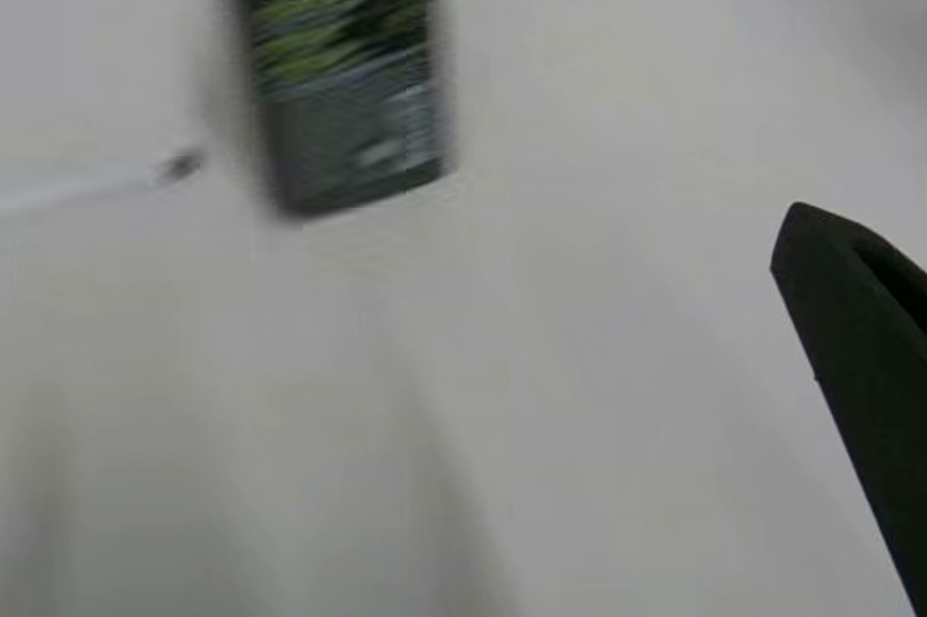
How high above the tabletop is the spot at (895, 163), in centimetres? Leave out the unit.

0.0

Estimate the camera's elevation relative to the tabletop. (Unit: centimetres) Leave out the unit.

24.0

